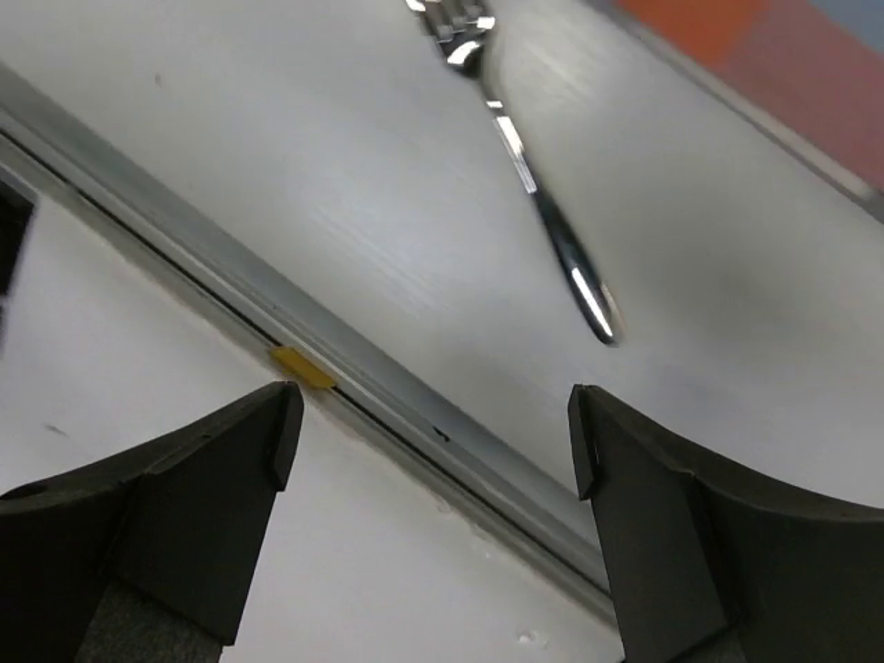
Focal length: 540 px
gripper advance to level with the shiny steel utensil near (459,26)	156 millimeters
